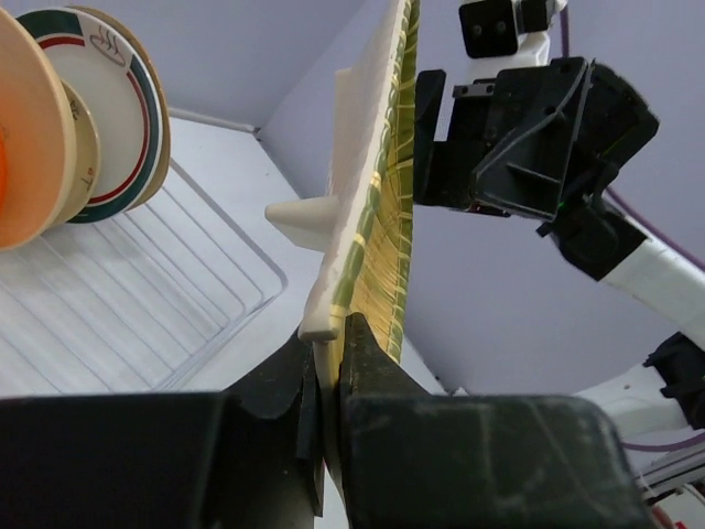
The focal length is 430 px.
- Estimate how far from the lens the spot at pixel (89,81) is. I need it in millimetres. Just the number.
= 414
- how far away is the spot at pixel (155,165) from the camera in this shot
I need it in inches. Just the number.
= 16.3
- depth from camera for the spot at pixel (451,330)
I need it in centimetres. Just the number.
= 88.6
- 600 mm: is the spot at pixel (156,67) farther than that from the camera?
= Yep.
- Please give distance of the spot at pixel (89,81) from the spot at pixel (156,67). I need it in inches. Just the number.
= 13.6
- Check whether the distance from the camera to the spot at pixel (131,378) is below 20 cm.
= Nope.
